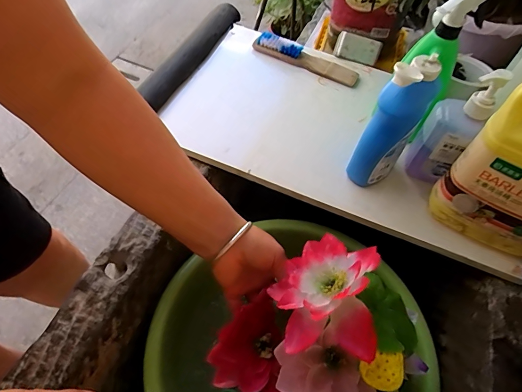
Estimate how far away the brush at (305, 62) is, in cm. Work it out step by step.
Opposite edges: (256, 38), (358, 78)
True size across the view ≈ 21.0 cm
Size in pixels = √((358 − 256)² + (78 − 38)²) = 110 px
Focal length ≈ 350 px
Depth = focal length × true size ÷ size in pixels = 350 × 21.0 ÷ 110 = 66.8 cm
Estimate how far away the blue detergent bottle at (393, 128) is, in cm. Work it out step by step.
Opposite edges: (433, 54), (361, 186)
True size across the view ≈ 19.8 cm
Size in pixels = √((433 − 361)² + (186 − 54)²) = 150 px
Depth = focal length × true size ÷ size in pixels = 350 × 19.8 ÷ 150 = 46.2 cm
